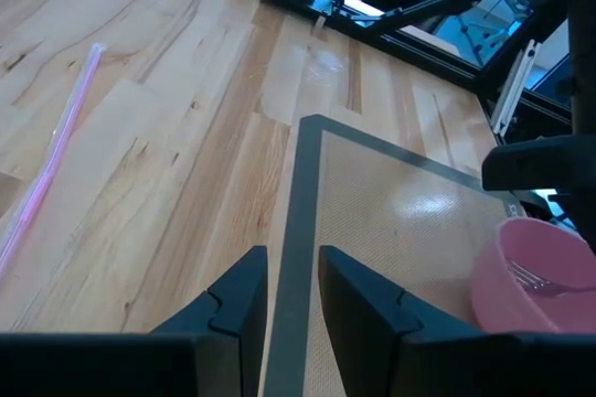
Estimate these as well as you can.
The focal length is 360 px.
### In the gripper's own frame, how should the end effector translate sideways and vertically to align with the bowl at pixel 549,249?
270 mm to the right, then 107 mm down

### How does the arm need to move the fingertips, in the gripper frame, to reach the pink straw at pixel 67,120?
174 mm to the left, then 18 mm up, then 205 mm forward

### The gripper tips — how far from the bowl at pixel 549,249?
around 361 mm

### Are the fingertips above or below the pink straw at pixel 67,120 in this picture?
below

